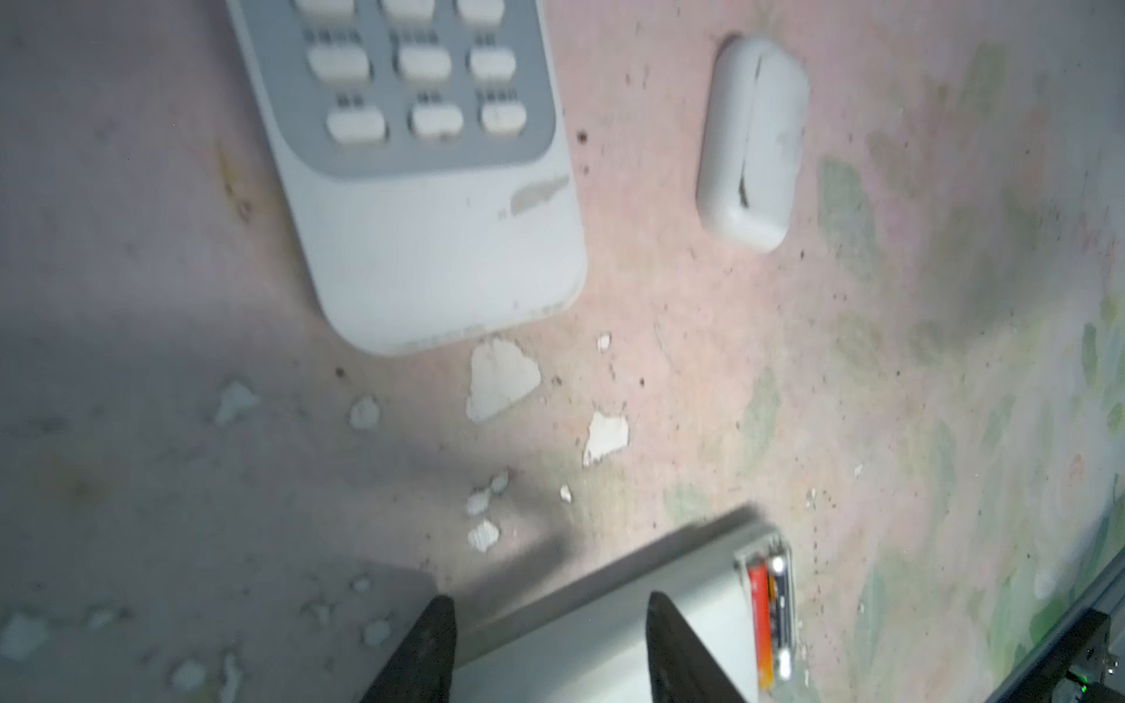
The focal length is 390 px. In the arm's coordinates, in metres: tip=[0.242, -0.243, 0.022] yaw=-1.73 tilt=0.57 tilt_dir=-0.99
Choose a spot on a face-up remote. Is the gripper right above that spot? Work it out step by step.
Face-up remote: at (408, 94)
Going straight down, the gripper lands at: (521, 580)
Gap right in the picture ≈ -0.028 m
Gap up in the picture ≈ 0.102 m
Picture right, in the arm's axes = (cos(yaw), sin(yaw)) = (cos(-1.73), sin(-1.73)) = (-0.159, -0.987)
Picture up, in the arm's axes = (-sin(yaw), cos(yaw)) = (0.987, -0.159)
Move = gap right × picture right + gap up × picture up = -0.028 × (-0.159, -0.987) + 0.102 × (0.987, -0.159) = (0.105, 0.011) m
Target = tip + move = (0.242, -0.243) + (0.105, 0.011) = (0.347, -0.232) m
Length of the move = √(0.105² + 0.011²) = 0.106 m
Lined up (within 0.02 m)? 0.106 ≥ 0.02, so no
